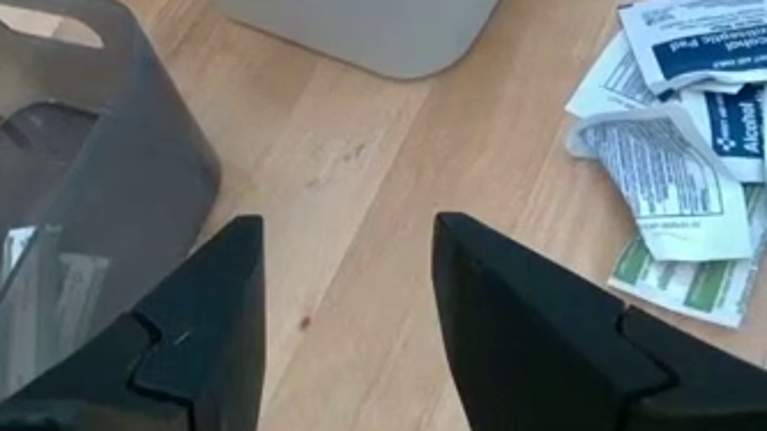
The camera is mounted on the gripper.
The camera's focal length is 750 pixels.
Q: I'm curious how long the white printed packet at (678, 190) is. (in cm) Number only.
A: 5.1
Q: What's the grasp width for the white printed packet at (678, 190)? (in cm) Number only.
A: 2.7
